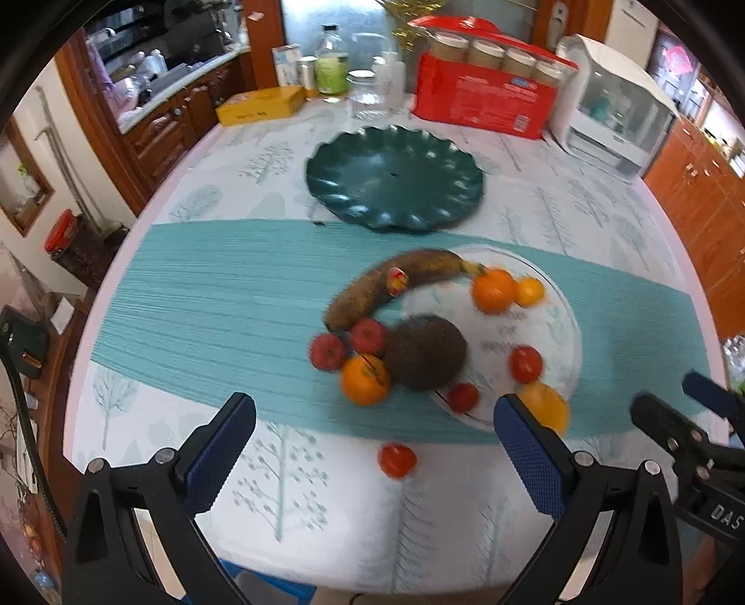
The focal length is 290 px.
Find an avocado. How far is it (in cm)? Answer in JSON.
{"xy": [425, 349], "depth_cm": 20.3}
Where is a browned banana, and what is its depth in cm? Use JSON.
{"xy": [425, 265], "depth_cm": 26.0}
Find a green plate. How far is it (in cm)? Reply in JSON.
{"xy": [396, 177], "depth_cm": 35.9}
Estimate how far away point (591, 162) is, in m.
0.443
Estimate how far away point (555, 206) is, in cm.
36.0
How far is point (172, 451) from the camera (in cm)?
6.5
